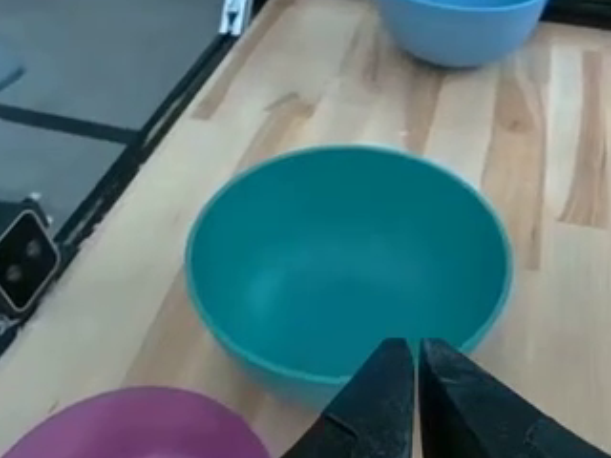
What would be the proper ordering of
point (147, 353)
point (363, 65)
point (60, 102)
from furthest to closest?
point (60, 102) → point (363, 65) → point (147, 353)

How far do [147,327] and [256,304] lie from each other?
0.064m

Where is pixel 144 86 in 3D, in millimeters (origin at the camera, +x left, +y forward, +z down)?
(526, 2146, -466)

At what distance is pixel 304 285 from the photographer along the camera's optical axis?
1.132 ft

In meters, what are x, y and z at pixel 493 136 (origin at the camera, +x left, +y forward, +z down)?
(-0.142, 0.460, -0.069)

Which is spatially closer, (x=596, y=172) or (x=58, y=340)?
(x=58, y=340)

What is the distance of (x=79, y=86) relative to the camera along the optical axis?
2162 mm

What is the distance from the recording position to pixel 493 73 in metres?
0.523

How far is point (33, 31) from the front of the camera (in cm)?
245.3

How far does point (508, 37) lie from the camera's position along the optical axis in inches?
18.84

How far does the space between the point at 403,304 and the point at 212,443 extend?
12.6cm

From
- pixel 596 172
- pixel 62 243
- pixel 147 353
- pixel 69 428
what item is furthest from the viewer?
pixel 596 172

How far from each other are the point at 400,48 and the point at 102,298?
1.118 ft

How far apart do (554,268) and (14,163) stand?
1814 mm

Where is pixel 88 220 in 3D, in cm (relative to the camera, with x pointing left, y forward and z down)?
(13.6, 40.9, -0.5)

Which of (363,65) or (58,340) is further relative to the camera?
(363,65)

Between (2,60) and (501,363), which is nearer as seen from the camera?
(501,363)

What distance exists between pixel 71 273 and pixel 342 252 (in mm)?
160

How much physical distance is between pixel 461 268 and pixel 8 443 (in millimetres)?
236

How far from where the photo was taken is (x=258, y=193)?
0.330 metres

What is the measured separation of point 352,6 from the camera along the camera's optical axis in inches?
24.16

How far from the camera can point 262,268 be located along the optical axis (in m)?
0.338

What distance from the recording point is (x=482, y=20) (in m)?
0.458
